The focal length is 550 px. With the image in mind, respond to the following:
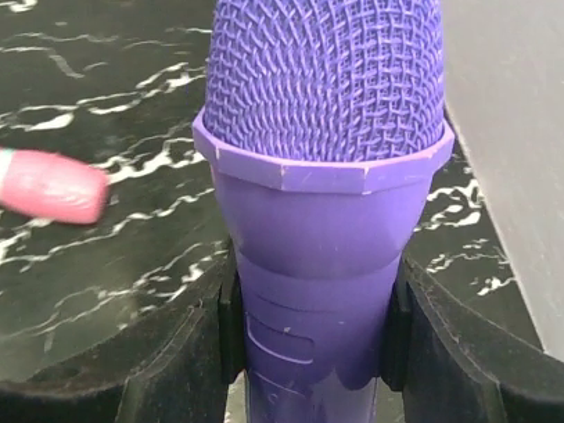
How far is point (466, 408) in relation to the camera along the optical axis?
0.236ft

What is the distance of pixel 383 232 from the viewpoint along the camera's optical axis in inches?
3.85

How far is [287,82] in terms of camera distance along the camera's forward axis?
8.7 centimetres

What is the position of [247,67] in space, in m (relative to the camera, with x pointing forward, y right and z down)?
(0.090, -0.006, -0.024)

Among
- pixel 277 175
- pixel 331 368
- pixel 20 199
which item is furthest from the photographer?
pixel 20 199

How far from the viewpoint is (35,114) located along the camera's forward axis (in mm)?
417

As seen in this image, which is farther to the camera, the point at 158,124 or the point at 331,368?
the point at 158,124

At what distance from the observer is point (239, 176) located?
93mm

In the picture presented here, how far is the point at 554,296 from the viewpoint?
0.47 metres

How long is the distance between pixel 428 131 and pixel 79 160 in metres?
0.37

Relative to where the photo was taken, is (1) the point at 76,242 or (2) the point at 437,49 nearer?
(2) the point at 437,49

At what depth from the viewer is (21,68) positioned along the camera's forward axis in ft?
1.38

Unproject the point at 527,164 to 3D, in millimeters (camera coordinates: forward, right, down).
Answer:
(451, 211, -40)

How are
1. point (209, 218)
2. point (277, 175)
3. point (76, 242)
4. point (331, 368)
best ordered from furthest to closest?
point (209, 218), point (76, 242), point (331, 368), point (277, 175)

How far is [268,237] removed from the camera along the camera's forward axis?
99 millimetres

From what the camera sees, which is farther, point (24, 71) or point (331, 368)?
point (24, 71)

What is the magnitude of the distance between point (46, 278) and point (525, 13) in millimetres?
411

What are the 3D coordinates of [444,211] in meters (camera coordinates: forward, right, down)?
(0.493, 0.150, 0.000)

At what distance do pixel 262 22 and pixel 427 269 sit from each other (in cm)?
42.0

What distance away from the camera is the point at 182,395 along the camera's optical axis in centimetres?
8.6

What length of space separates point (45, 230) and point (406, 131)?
367 millimetres
